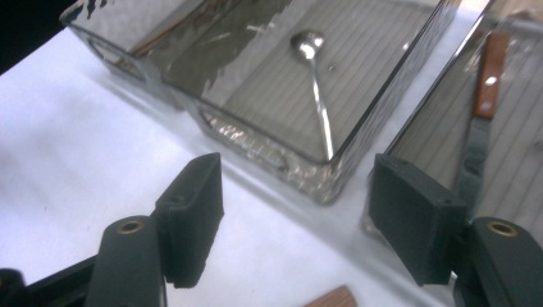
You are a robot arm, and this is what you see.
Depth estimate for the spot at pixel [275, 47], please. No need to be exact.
31cm

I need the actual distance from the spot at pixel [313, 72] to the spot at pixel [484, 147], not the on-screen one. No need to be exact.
16cm

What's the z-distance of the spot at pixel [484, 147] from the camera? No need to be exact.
22cm

